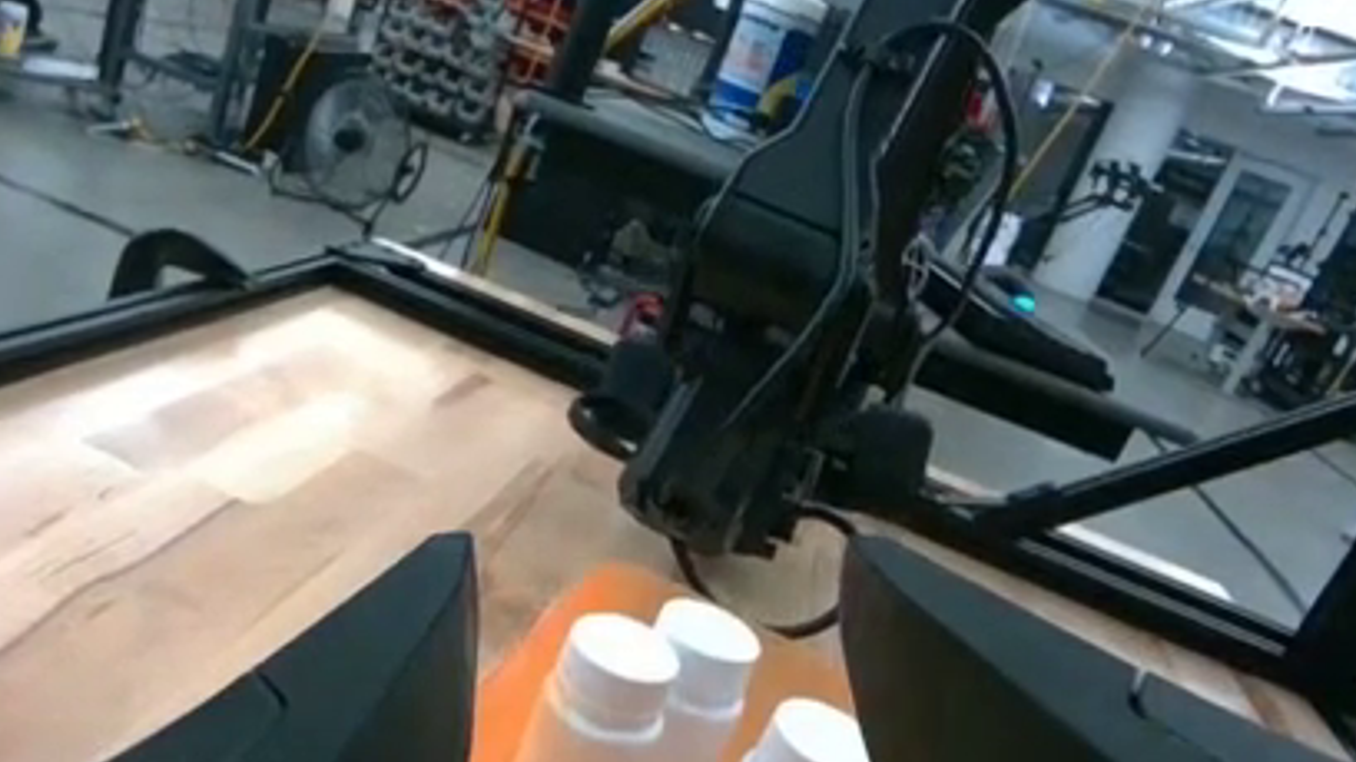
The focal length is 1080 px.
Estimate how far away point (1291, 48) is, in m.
4.234
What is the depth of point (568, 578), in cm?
51.4
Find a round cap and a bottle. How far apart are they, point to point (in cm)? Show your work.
Round cap: pixel (714, 644), depth ≈ 35.3 cm
Bottle: pixel (591, 733), depth ≈ 32.2 cm
Difference across the image ≈ 4.6 cm
Depth difference = 35.3 − 32.2 = 3.1 cm
Distance = √(difference across the image² + depth difference²) = √(4.6² + 3.1²) = 5.5 cm
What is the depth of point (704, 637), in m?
0.352
